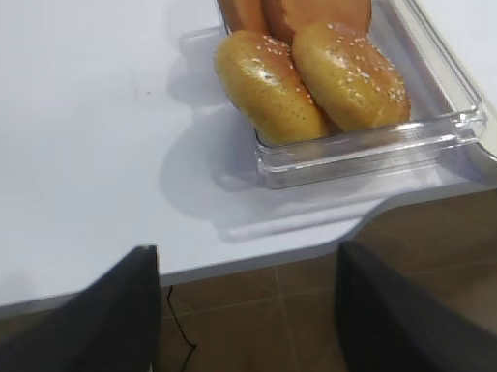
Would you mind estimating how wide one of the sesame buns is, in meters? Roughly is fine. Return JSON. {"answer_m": 0.08}
